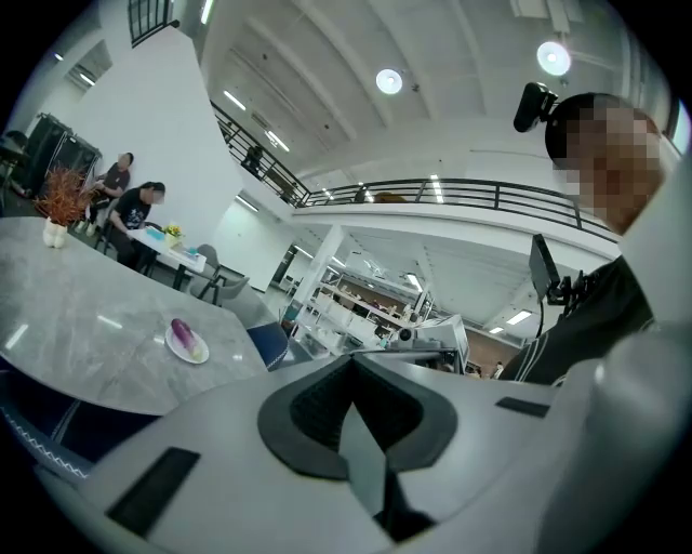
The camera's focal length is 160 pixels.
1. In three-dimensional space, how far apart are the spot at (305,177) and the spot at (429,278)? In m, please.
6.20
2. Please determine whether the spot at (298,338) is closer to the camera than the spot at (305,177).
Yes
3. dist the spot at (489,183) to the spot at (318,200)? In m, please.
4.44
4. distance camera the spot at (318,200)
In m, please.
4.86
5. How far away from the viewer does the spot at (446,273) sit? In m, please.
3.44
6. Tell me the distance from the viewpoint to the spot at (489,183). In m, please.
2.04
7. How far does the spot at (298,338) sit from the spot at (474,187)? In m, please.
4.43
